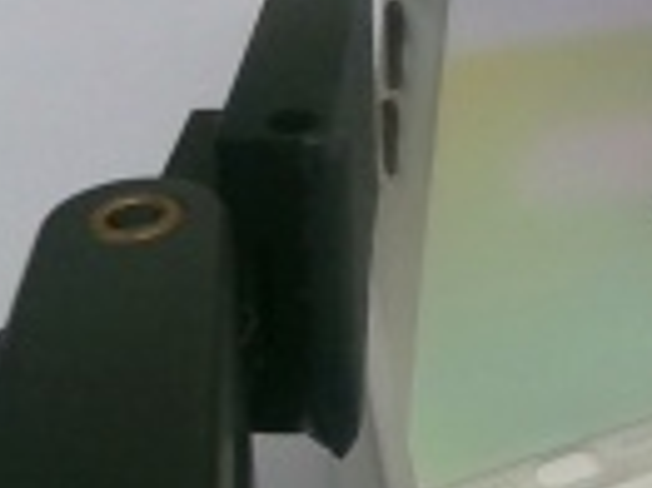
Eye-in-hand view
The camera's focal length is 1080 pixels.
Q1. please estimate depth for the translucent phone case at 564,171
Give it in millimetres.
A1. 132 millimetres.

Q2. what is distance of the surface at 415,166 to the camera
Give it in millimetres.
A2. 105 millimetres.

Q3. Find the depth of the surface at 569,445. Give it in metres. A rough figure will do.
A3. 0.19 metres.

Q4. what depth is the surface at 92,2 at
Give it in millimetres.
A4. 228 millimetres.

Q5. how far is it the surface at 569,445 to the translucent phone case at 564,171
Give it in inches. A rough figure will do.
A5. 3 inches.

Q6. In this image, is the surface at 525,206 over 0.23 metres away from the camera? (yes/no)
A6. No.

